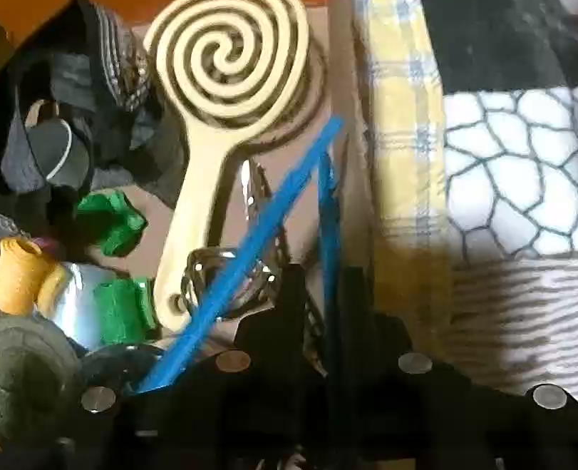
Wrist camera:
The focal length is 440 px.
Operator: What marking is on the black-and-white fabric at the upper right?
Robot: It has a cell-like pattern of white patches with dark outlines.
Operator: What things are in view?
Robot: Cream paddle-shaped item, blue strips, thread spool, green items, dark straps, patterned fabrics
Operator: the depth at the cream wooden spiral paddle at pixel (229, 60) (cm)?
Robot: 20.0
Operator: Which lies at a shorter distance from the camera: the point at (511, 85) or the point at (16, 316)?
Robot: point at (16, 316)
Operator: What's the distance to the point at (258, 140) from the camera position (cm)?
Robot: 22.1
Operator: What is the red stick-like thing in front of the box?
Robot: The long, thin stick-like thing is blue, not red.
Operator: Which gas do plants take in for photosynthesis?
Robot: Carbon dioxide
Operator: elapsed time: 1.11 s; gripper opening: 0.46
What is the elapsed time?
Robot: The elapsed time is 1.11 s.
